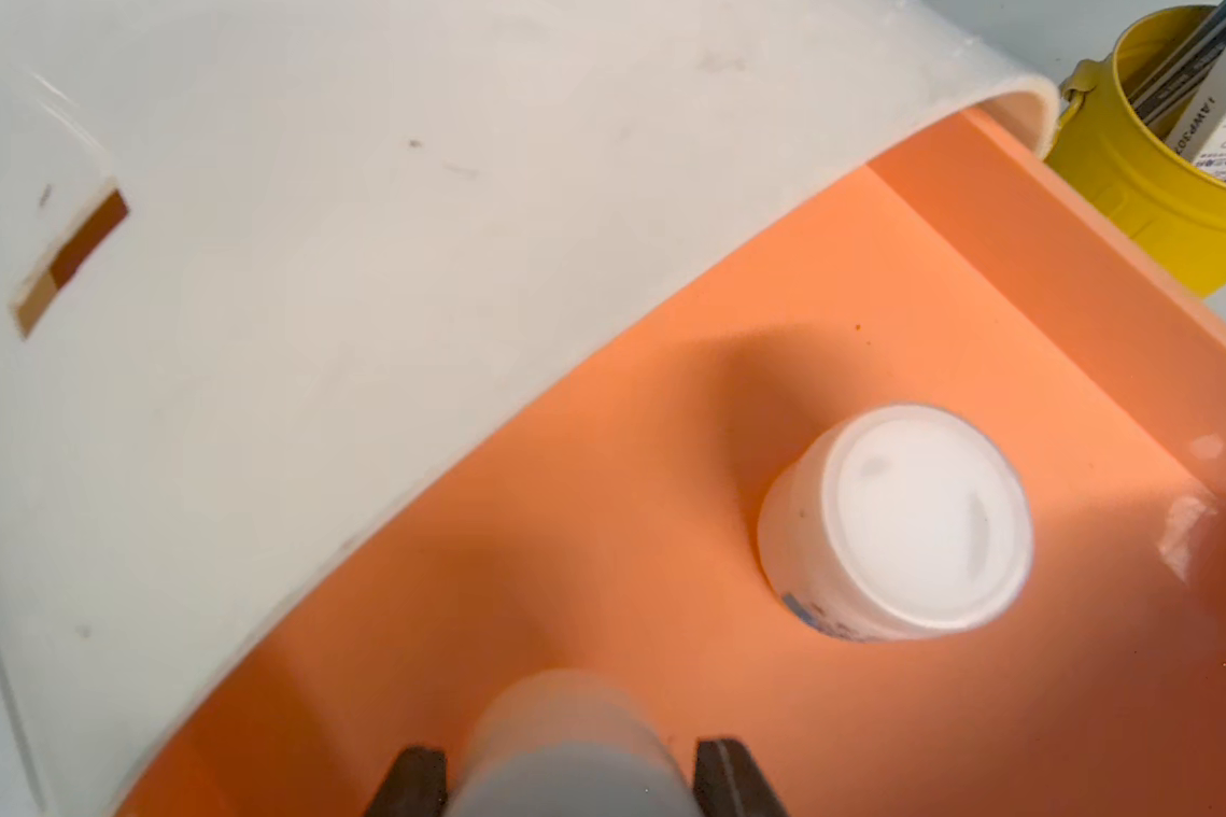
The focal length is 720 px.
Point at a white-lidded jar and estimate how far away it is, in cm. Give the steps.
Location: (893, 536)
Edge pixels: (758, 545), (1026, 502)
Size in pixels = sqrt((1026 - 758)^2 + (545 - 502)^2) = 271 px
True size: about 4.2 cm
Distance = focal length * true size / size in pixels = 720 * 4.2 / 271 = 11.2 cm
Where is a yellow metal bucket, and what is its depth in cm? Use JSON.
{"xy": [1210, 227], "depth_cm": 26.9}
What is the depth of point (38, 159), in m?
0.115
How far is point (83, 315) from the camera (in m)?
0.100
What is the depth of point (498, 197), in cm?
9.2
